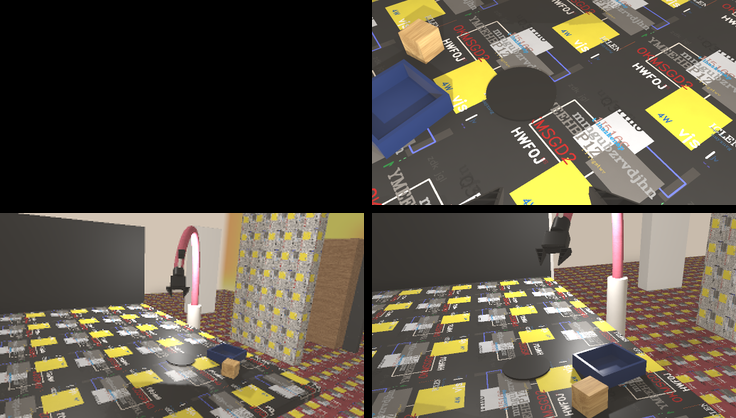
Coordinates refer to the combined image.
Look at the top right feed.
Depth aside, aligning with the coaster needs a move of 0.7 in left and 0.2 in up.
The sideways and vertical offset from the gripper's axis to the cube is 6.3 in left and 3.0 in up.
I need to move sideways to line up with the tray, and the move is 7.4 in left.
The gripper's remaining advance to be level with the tray is 10.4 in.
The fingertips would come level with the cube after a forward move of 12.4 in.
Along where the gripper points, the separation between its tips and the coaster is 11.0 in.
